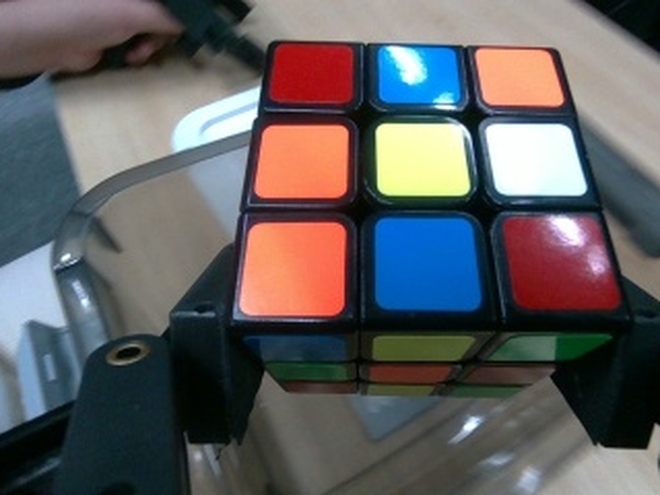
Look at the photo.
How far does the spot at (304, 176) sit from the cube at pixel (425, 174) in millimeters? Roughly is fine. Tell me briefly. Just about 20 mm.
Please report the distance between the lens and the spot at (52, 203). Use millimeters. Roughly is fine. Tell me briefly. 1170 mm from the camera.
From this vantage point, how far off is the cube at pixel (425, 174) in millimeters? Roughly is fine. Tell me briefly. Roughly 74 mm from the viewpoint.
